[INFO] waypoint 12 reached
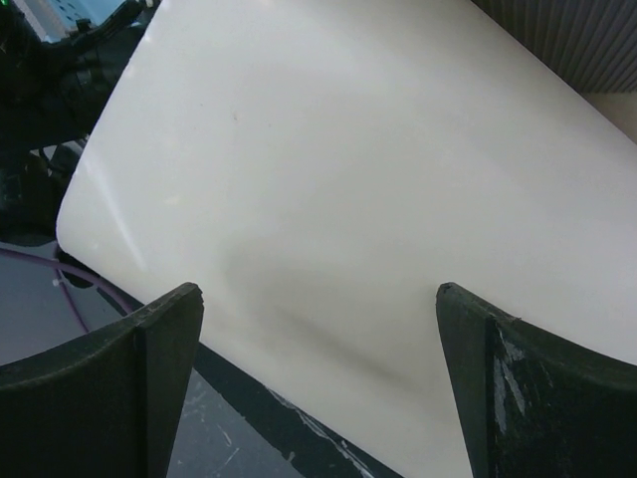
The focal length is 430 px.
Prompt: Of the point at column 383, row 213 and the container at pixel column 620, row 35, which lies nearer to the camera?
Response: the point at column 383, row 213

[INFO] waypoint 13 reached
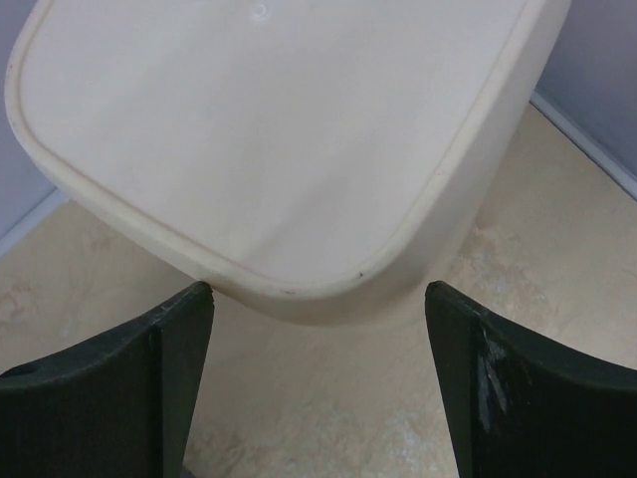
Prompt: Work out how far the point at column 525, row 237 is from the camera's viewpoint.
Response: about 0.365 metres

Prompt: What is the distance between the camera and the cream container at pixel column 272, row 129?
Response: about 0.148 metres

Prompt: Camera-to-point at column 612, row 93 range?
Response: about 0.337 metres

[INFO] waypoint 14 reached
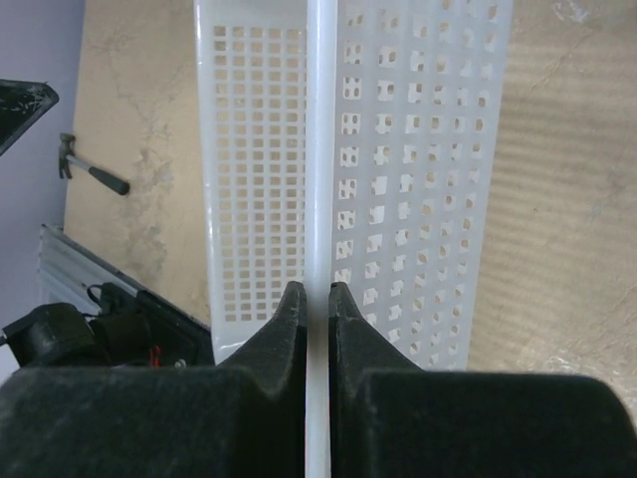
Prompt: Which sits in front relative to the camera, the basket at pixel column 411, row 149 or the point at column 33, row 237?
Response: the basket at pixel column 411, row 149

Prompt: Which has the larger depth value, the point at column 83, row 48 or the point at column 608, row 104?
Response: the point at column 83, row 48

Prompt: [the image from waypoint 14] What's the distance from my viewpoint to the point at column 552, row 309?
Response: about 0.297 metres

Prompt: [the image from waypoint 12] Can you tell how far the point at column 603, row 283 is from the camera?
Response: about 0.151 metres

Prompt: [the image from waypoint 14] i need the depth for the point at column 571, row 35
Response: about 0.282 metres

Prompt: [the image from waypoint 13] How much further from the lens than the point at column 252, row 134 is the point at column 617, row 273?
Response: about 0.197 metres

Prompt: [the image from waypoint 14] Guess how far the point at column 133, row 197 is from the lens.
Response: about 0.566 metres

